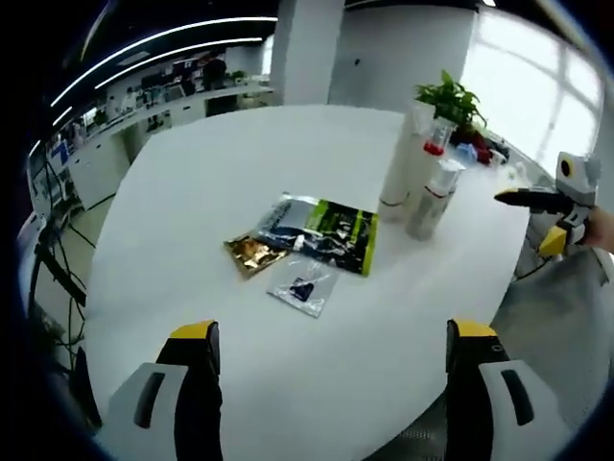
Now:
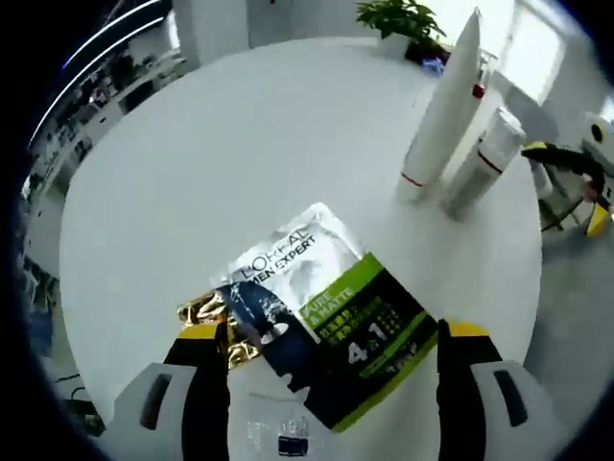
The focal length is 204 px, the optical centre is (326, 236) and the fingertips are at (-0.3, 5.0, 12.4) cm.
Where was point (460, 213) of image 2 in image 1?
[421, 234]
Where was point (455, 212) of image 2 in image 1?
[415, 232]
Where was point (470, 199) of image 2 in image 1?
[422, 220]
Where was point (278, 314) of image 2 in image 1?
[292, 231]
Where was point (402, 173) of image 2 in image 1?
[380, 198]
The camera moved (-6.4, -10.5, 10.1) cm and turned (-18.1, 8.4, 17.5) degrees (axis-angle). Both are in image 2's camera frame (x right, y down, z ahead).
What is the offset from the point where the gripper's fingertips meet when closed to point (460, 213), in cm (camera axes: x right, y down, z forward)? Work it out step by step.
Same point in image 1: (421, 234)
Lens distortion: too large to triangulate
Depth by eye: about 17.8 cm
Right of the camera: about 14.0 cm
Down from the camera: about -2.4 cm
From the fingertips = (right, down, depth) - fingertips = (14.0, -2.4, 17.8) - (-0.3, 5.0, 12.4) = (14.3, -7.4, 5.4) cm
If I closed now, would that point be between the fingertips? no
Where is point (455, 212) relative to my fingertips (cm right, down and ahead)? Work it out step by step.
Same point in image 1: (415, 232)
Lens distortion: too large to triangulate
Depth by eye: about 18.1 cm
Right of the camera: about 13.4 cm
Down from the camera: about -2.5 cm
From the fingertips = (right, down, depth) - fingertips = (13.4, -2.5, 18.1) - (-0.3, 5.0, 12.4) = (13.7, -7.5, 5.7) cm
If I closed now, would that point be between the fingertips? no
